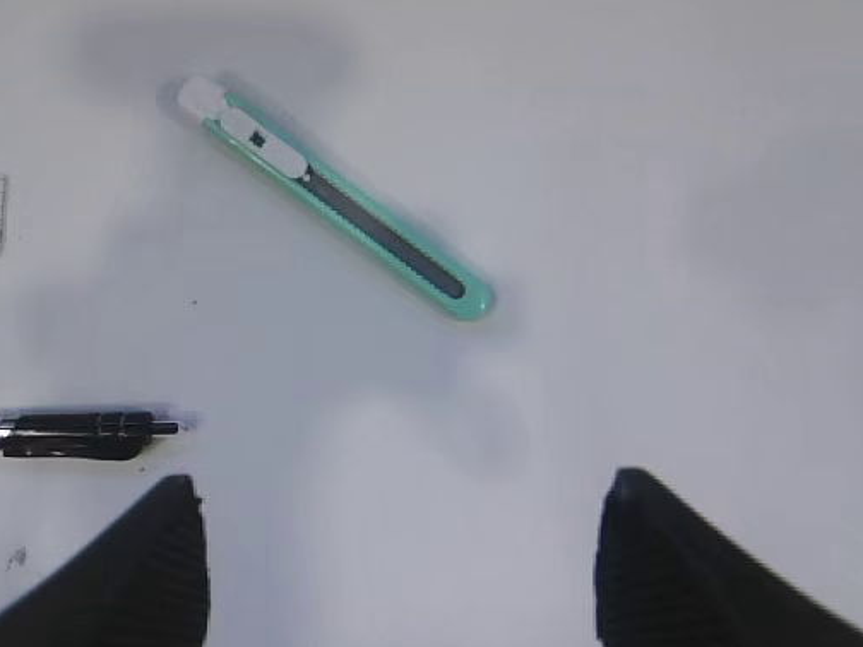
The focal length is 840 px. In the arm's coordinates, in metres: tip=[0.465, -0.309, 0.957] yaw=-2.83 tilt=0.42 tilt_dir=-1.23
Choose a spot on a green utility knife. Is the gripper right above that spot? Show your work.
Green utility knife: at (221, 112)
Going straight down, the gripper lands at: (393, 391)
Gap right in the picture ≈ -0.059 m
Gap up in the picture ≈ 0.096 m
Picture right, in the arm's axes = (cos(yaw), sin(yaw)) = (cos(-2.83), sin(-2.83)) = (-0.952, -0.307)
Picture up, in the arm's axes = (-sin(yaw), cos(yaw)) = (0.307, -0.952)
Move = gap right × picture right + gap up × picture up = -0.059 × (-0.952, -0.307) + 0.096 × (0.307, -0.952) = (0.086, -0.073) m
Goal = tip + move = (0.465, -0.309) + (0.086, -0.073) = (0.551, -0.382) m
Distance to move = √(0.086² + (-0.073)²) = 0.113 m
Lined up (within 0.02 m)? 0.113 ≥ 0.02, so no
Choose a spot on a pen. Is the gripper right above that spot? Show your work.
Pen: at (100, 437)
Going straight down, the gripper lands at: (393, 391)
Gap right in the picture ≈ -0.097 m
Gap up in the picture ≈ -0.013 m
Picture right, in the arm's axes = (cos(yaw), sin(yaw)) = (cos(-2.83), sin(-2.83)) = (-0.952, -0.307)
Picture up, in the arm's axes = (-sin(yaw), cos(yaw)) = (0.307, -0.952)
Move = gap right × picture right + gap up × picture up = -0.097 × (-0.952, -0.307) + (-0.013) × (0.307, -0.952) = (0.088, 0.042) m
Goal = tip + move = (0.465, -0.309) + (0.088, 0.042) = (0.553, -0.267) m
Distance to move = √(0.088² + 0.042²) = 0.098 m
Lined up (within 0.02 m)? 0.098 ≥ 0.02, so no
